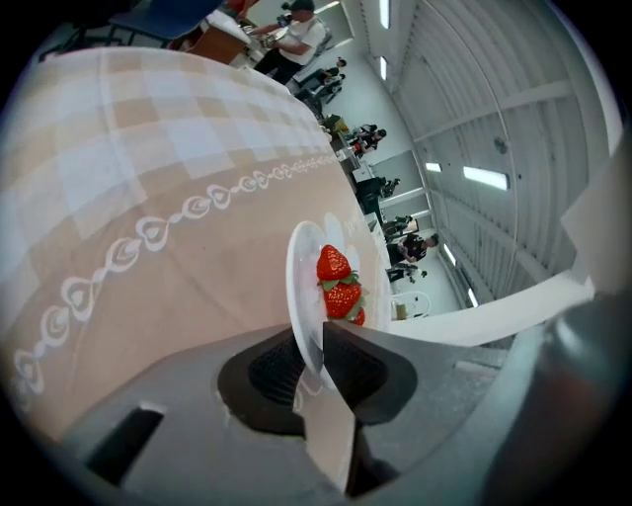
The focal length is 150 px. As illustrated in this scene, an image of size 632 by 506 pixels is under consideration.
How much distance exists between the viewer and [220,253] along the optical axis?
0.289ft

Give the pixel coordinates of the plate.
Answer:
(304, 288)

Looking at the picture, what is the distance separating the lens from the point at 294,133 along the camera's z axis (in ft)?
0.697

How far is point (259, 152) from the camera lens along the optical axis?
0.450 feet

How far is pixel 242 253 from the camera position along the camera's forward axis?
102 millimetres

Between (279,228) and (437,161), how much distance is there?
524.7 cm

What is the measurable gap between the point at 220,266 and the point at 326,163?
0.982 ft

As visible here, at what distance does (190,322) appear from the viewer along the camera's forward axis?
62 millimetres

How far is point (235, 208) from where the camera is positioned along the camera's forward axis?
0.342ft

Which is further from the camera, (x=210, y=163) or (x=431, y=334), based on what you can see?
(x=431, y=334)

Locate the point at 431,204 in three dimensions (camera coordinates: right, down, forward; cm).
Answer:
(410.4, -164.4, 443.2)

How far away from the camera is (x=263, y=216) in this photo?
0.412ft

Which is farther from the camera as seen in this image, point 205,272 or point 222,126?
point 222,126

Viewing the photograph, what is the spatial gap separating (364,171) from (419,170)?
1.915m

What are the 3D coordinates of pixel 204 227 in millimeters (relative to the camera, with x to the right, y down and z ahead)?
(-71, -14, 82)

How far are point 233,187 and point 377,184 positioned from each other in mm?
4088

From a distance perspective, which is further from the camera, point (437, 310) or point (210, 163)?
point (437, 310)

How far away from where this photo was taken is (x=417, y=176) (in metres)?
4.315
